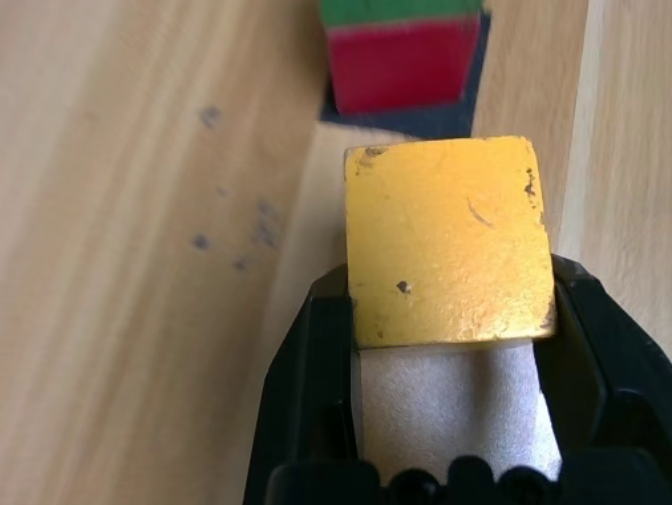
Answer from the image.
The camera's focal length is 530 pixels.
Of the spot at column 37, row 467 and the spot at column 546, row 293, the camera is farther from the spot at column 37, row 467.
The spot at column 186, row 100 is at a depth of 174 mm.
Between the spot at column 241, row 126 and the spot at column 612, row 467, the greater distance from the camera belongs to the spot at column 241, row 126.
